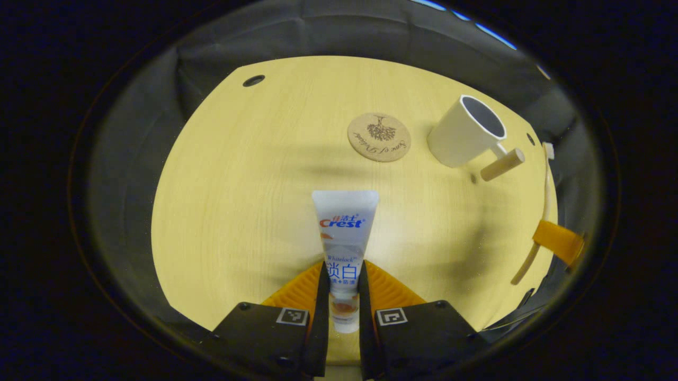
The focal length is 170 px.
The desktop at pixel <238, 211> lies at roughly 177 mm from the camera.
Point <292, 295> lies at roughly 81 mm from the camera.
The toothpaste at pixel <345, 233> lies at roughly 90 mm from the camera.
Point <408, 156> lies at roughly 188 mm from the camera.
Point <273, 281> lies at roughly 159 mm from the camera.
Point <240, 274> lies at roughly 158 mm from the camera.
